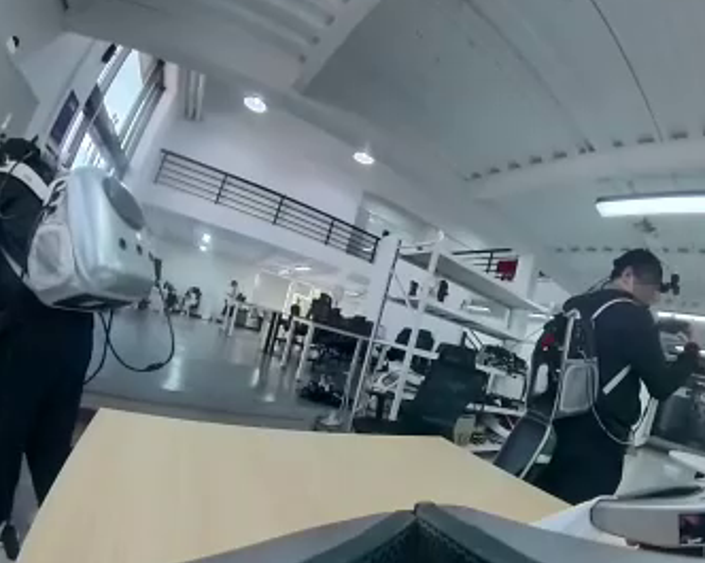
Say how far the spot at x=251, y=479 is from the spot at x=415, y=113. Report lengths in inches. Approximately 107.9 in
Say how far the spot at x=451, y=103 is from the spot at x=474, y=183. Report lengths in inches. Approximately 42.5 in
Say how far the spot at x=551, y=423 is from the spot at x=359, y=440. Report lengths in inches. Approximately 27.0 in
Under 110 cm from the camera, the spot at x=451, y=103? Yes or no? No
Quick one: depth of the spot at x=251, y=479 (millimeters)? Approximately 478 mm
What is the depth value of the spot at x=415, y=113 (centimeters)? Approximately 252.9 cm
